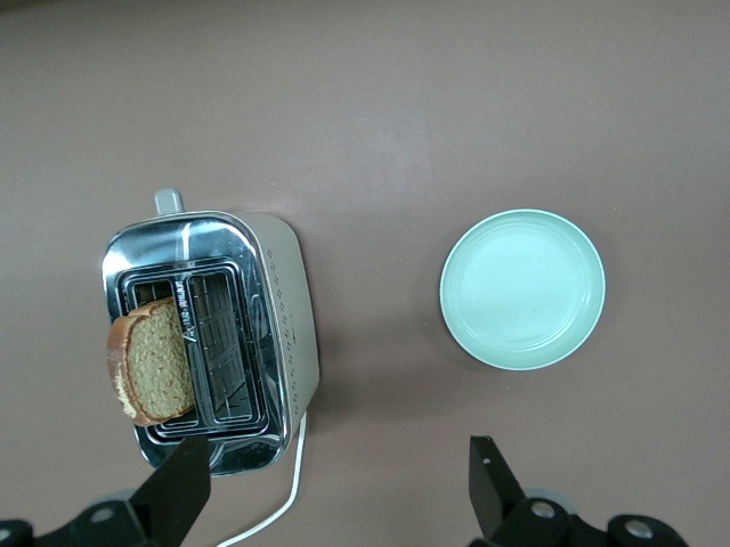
Query: I'd like the real length of the slice @ (145, 348), please. Write numbers in words.
Result: One hundred one millimetres
Query: Where along the depth axis is the toaster @ (232, 274), counting from the camera? Write numbers in words.
Result: Three hundred ninety-one millimetres
Query: How wide must the gripper open to fit around the pale mint-green plate @ (522, 279)? Write numbers in words.
Result: One hundred ninety-nine millimetres
